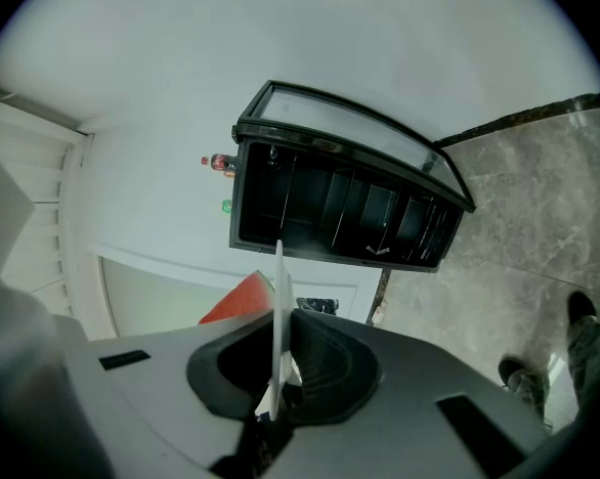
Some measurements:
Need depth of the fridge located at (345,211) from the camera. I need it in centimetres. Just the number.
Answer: 85.0
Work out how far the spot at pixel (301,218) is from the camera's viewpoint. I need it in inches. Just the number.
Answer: 32.9
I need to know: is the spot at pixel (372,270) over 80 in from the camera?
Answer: nope
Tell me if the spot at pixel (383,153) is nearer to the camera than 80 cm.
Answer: yep
